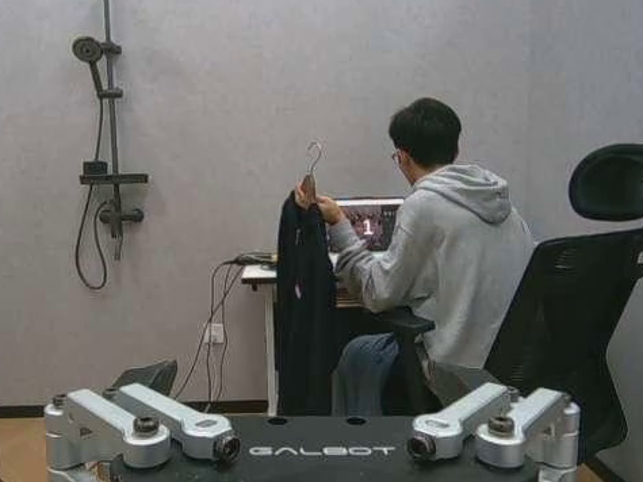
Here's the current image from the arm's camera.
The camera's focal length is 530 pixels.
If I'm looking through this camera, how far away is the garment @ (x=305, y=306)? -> 1.40 m
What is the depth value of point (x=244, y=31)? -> 2.27 m
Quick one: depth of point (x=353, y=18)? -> 2.29 m
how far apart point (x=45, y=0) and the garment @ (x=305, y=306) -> 1.85 m
